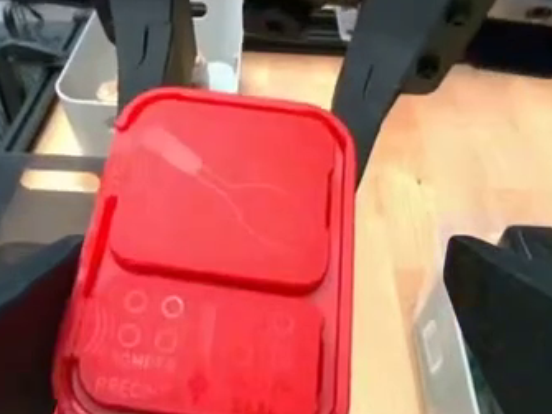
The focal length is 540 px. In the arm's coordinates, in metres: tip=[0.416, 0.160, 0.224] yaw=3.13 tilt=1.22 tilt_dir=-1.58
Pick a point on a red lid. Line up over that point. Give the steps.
Red lid: at (216, 268)
Going straight down, the gripper lands at: (269, 266)
Offset right in the picture ~ -0.011 m
Offset up in the picture ~ -0.016 m
Picture right, in the arm's axes = (cos(yaw), sin(yaw)) = (cos(3.13), sin(3.13)) = (-1.000, 0.012)
Picture up, in the arm's axes = (-sin(yaw), cos(yaw)) = (-0.012, -1.000)
Move = offset right * picture right + offset up * picture up = -0.011 * (-1.000, 0.012) + (-0.016) * (-0.012, -1.000) = (0.011, 0.016) m
Target = tip + move = (0.416, 0.160) + (0.011, 0.016) = (0.427, 0.176) m
Length of the move = sqrt(0.011**2 + 0.016**2) = 0.019 m
Lined up before moving (within 0.02 m)? 0.019 < 0.02, so yes
